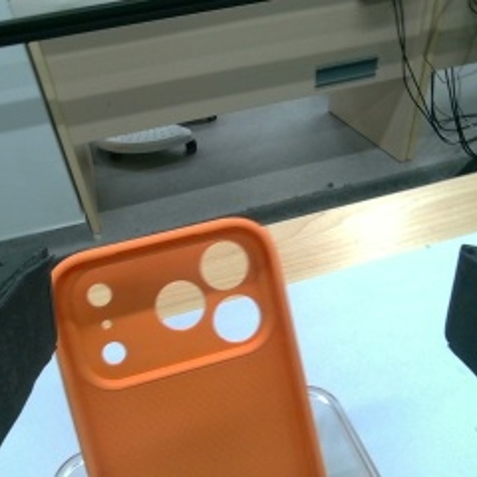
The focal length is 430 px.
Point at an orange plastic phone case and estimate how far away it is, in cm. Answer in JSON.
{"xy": [185, 382], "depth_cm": 14.7}
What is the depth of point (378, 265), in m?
0.306
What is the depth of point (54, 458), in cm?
22.0
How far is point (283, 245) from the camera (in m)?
0.368
